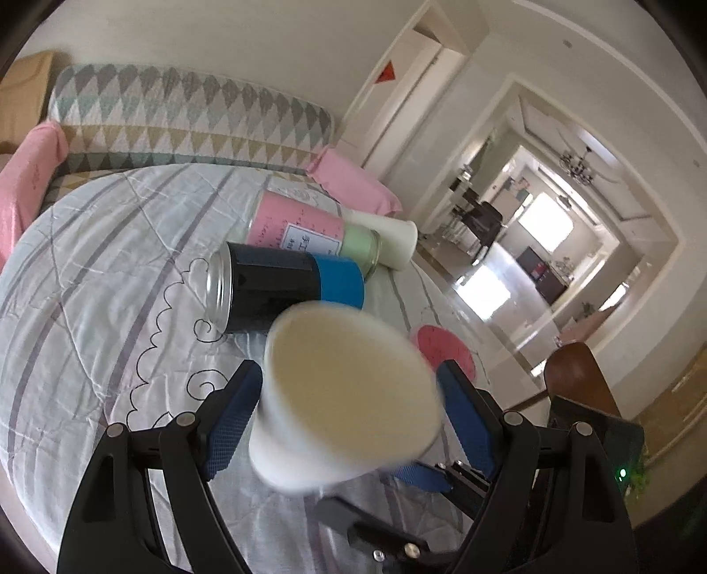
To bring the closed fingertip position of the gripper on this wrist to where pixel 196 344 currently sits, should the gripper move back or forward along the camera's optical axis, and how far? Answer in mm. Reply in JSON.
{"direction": "forward", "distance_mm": 32}

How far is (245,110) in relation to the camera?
40.21 inches

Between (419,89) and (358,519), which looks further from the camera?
(419,89)

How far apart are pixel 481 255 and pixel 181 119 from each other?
4091 millimetres

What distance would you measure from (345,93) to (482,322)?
2.244m

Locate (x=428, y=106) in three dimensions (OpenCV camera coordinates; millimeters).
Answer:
(777, -1756, 2075)

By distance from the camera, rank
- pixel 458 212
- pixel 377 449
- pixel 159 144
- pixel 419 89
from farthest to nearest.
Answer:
pixel 458 212
pixel 419 89
pixel 159 144
pixel 377 449

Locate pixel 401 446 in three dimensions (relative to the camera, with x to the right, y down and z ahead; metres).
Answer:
(0.019, 0.055, 0.084)

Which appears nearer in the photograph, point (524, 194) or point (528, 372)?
point (528, 372)

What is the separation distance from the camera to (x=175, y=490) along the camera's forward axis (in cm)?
4.0

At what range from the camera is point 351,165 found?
1433 millimetres

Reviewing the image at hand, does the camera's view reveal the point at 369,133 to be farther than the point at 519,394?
Yes

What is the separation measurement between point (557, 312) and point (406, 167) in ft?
13.574

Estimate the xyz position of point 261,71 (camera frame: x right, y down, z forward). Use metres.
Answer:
(-0.448, -1.151, 1.031)

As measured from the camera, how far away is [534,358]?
8.467 feet

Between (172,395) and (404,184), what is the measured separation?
8.966ft

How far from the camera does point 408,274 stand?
1.301ft

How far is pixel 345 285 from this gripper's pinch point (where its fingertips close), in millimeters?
83

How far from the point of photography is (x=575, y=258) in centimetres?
420.5

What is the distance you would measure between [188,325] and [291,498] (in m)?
0.134

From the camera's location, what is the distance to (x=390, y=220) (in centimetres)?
33.8

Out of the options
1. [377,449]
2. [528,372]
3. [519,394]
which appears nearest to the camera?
[377,449]

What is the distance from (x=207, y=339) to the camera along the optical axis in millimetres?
171

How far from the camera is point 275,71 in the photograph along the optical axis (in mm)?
1080

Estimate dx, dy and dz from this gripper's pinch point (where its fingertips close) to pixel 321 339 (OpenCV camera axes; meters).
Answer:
(-0.009, -0.016, -0.027)

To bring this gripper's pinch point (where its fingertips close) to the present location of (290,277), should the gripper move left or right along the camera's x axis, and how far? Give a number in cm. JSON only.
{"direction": "left", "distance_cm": 3.7}

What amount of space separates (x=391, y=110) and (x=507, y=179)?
172.70 inches
